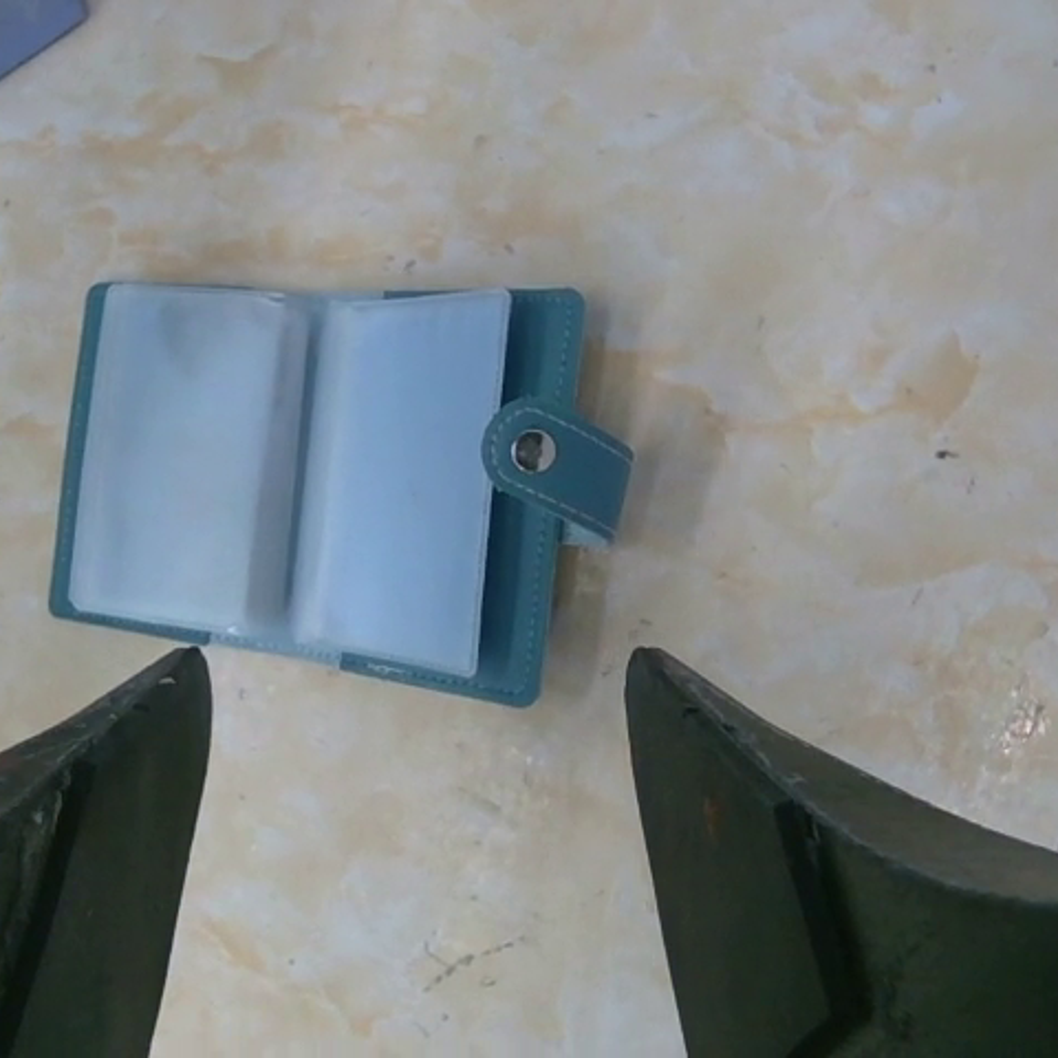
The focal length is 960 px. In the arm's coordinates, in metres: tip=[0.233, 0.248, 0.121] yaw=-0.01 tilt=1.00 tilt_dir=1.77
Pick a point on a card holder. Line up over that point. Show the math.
Card holder: at (342, 468)
Spot straight below the gripper: (534, 655)
Gap right in the image ≈ -0.052 m
Gap up in the image ≈ 0.049 m
Image right, in the arm's axes = (cos(yaw), sin(yaw)) = (cos(-0.01), sin(-0.01)) = (1.000, -0.010)
Image up, in the arm's axes = (-sin(yaw), cos(yaw)) = (0.010, 1.000)
Move = gap right × image right + gap up × image up = -0.052 × (1.000, -0.010) + 0.049 × (0.010, 1.000) = (-0.052, 0.050) m
Target = tip + move = (0.233, 0.248) + (-0.052, 0.050) = (0.181, 0.298) m
Distance to move = √((-0.052)² + 0.050²) = 0.072 m
Lined up before the move (within 0.02 m)? 0.072 ≥ 0.02, so no
